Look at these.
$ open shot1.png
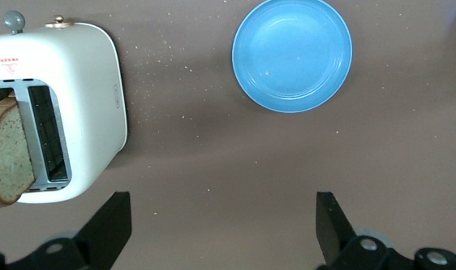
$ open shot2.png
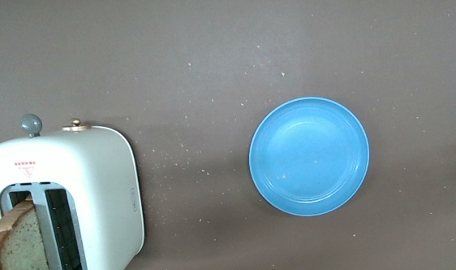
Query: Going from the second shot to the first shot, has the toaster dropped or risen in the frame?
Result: Risen
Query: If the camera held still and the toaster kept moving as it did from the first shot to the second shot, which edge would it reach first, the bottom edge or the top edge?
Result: The bottom edge
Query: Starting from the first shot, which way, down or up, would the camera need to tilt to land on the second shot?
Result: Up
